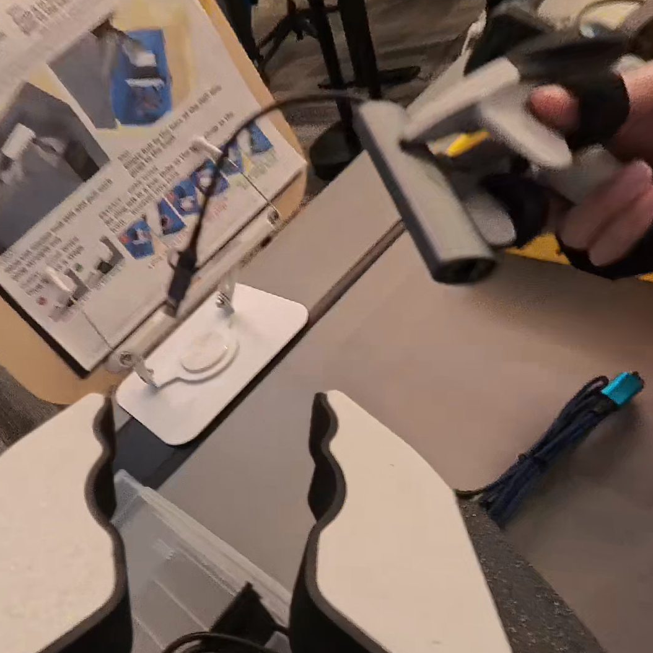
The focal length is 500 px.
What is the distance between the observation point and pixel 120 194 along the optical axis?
0.422 metres

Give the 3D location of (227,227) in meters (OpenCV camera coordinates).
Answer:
(-0.094, -0.086, 0.473)

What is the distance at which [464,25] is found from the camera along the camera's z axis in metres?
2.875

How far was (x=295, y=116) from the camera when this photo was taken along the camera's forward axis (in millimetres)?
2889

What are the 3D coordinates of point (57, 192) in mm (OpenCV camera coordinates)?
(-217, -105, 393)

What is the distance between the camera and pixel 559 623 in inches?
2.79

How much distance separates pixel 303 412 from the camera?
490 mm

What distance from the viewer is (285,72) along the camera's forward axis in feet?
11.140

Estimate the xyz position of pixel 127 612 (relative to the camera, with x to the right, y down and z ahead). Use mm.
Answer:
(-29, 42, 63)

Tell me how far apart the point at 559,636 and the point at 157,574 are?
0.412m

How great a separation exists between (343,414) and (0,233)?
1.212ft

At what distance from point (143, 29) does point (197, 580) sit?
456 millimetres

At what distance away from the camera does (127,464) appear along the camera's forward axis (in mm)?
503

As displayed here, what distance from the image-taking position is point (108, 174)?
0.417 metres

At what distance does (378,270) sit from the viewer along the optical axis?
0.614m
